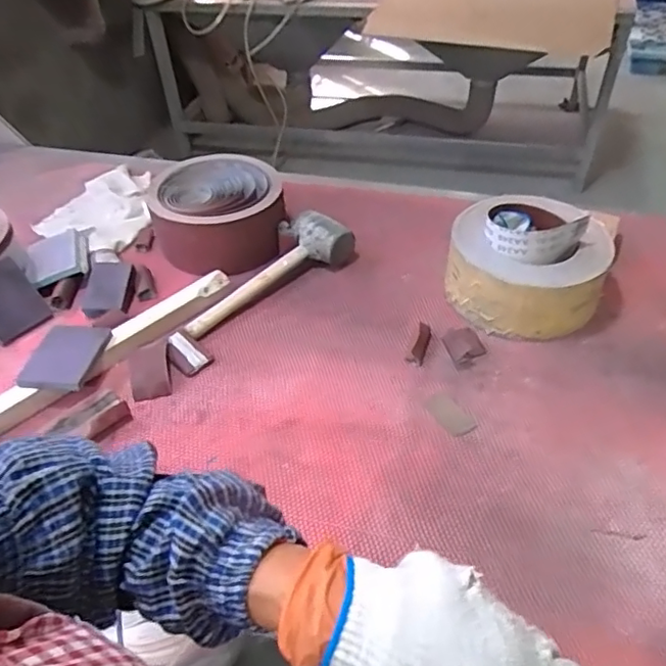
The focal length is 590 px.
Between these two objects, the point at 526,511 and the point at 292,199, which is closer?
the point at 526,511

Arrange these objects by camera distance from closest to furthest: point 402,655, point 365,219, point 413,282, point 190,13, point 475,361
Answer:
point 402,655
point 475,361
point 413,282
point 365,219
point 190,13

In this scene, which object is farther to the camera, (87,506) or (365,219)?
(365,219)

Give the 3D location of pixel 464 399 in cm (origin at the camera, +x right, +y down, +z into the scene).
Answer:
(19.3, 9.8, 86.7)

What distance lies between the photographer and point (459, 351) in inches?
35.45

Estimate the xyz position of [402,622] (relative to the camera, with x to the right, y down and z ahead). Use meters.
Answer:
(0.035, 0.145, 0.297)

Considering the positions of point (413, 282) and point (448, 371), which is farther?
point (413, 282)

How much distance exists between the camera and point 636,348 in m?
0.93

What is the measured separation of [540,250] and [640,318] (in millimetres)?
228

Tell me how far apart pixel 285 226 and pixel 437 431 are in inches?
19.38

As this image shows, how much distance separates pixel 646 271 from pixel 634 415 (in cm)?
34.7

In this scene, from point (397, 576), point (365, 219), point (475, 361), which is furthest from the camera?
point (365, 219)

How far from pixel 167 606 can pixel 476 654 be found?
6.75 inches

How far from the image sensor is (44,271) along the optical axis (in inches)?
41.84

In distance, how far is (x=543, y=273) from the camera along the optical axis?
0.90 meters

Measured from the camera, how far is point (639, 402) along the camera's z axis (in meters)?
0.84

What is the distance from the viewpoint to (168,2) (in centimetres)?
236.9

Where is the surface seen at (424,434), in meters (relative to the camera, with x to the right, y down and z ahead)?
(0.128, 0.143, 0.829)

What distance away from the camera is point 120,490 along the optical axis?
36.4 centimetres

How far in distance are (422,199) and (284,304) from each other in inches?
15.80

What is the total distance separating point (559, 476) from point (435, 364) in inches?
9.63

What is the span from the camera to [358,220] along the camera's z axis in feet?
3.96

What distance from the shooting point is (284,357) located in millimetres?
951
